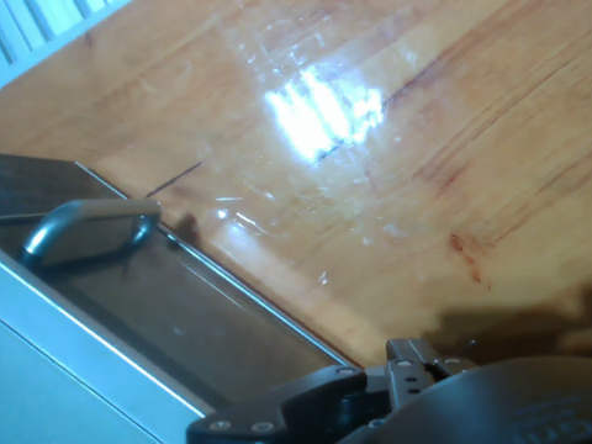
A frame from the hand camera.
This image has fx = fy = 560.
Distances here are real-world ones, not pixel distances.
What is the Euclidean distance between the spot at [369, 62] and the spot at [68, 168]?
about 287 mm
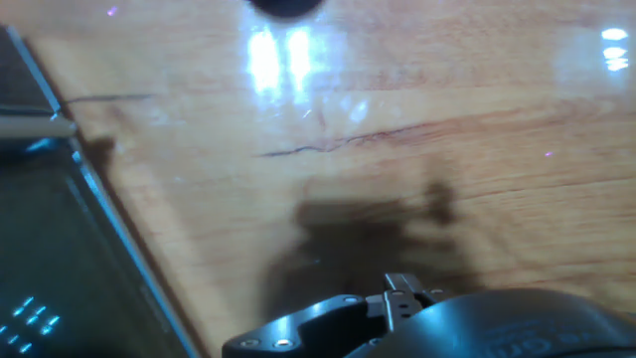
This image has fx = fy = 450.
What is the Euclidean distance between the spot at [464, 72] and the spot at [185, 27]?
about 255 mm
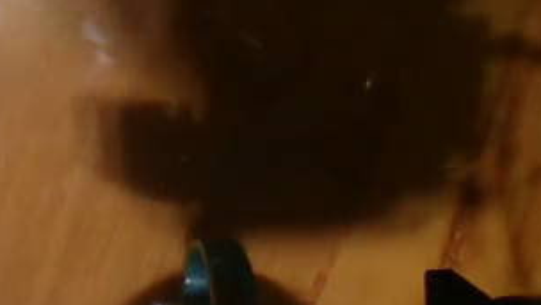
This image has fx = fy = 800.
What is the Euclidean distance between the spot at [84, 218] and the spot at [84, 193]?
about 10 mm
